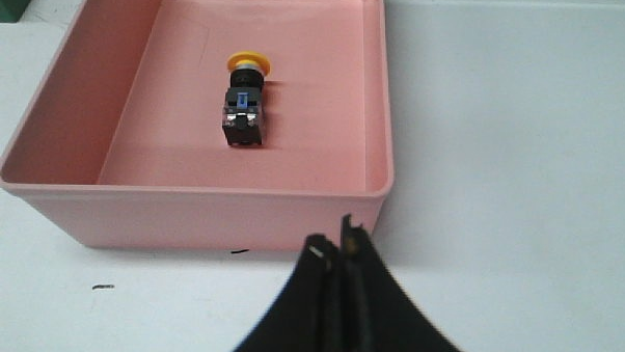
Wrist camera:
Question: By how much should the gripper move forward to bring its tips level with the pink bin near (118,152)?
Answer: 0.299 metres

Question: left or right for the pink bin
Answer: left

